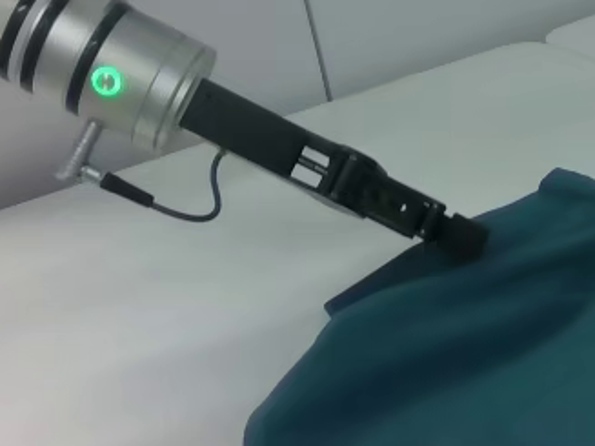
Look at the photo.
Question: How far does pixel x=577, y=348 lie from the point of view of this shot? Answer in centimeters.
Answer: Roughly 46.8 centimeters from the viewpoint.

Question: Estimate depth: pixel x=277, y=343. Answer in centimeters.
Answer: 55.0 centimeters.

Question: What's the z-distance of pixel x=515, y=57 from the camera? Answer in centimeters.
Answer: Estimated at 86.1 centimeters.

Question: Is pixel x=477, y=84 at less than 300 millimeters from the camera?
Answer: No.

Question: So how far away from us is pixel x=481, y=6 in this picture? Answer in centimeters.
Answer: I'd say 90.9 centimeters.

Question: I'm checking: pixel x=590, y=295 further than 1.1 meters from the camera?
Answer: No.

